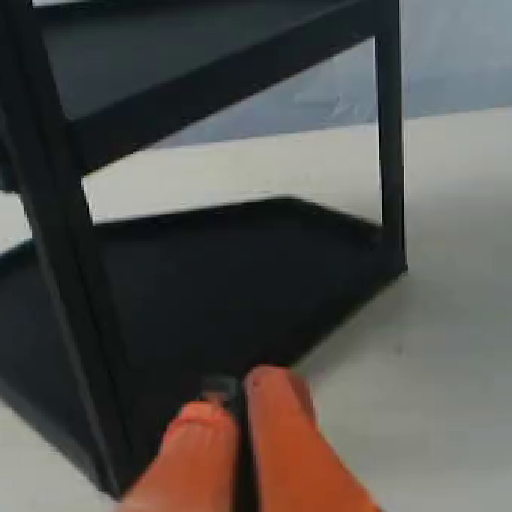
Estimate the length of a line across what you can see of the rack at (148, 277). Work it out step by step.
Physical span ~ 27.4 cm
Edges: (86, 1), (98, 489)
Apparent span = sqrt((98 - 86)**2 + (489 - 1)**2) = 488 px
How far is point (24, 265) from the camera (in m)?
0.523
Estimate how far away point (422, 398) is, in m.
0.373
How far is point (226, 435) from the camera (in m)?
0.094
